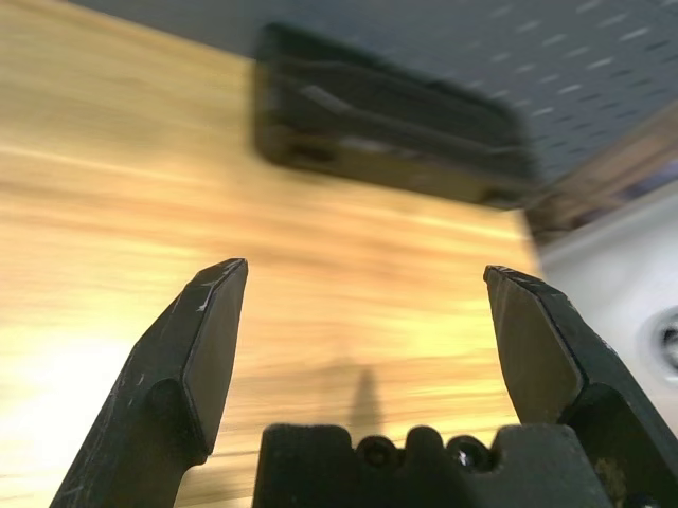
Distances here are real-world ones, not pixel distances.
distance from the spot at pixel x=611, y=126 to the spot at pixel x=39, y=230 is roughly 38.9 centimeters
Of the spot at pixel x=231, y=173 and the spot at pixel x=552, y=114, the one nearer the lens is the spot at pixel x=231, y=173.
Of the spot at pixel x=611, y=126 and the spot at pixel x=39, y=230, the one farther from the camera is the spot at pixel x=611, y=126.
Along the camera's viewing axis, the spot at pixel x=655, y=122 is 33.8 centimeters out.
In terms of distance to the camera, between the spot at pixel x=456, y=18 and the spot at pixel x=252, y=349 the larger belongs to the spot at pixel x=456, y=18.
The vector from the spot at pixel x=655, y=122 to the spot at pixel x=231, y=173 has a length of 34.2 centimeters.
